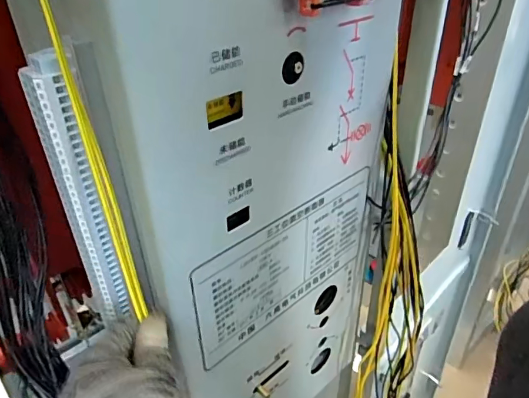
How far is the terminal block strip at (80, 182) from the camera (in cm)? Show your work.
Endpoints: (32, 52), (116, 315)
True span ~ 19.5 cm
Apparent span = sqrt((116 - 32)**2 + (315 - 52)**2) = 276 px
Focal length ~ 430 px
Distance from the camera = focal length * true span / apparent span = 430 * 19.5 / 276 = 30.4 cm
